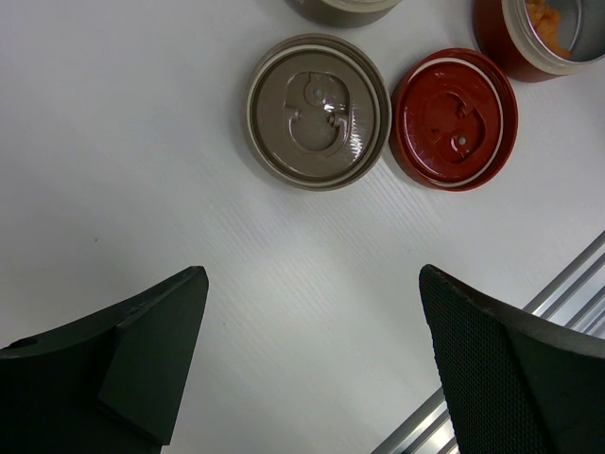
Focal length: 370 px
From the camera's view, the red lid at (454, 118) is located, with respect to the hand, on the right.
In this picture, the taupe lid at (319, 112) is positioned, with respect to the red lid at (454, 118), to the left.
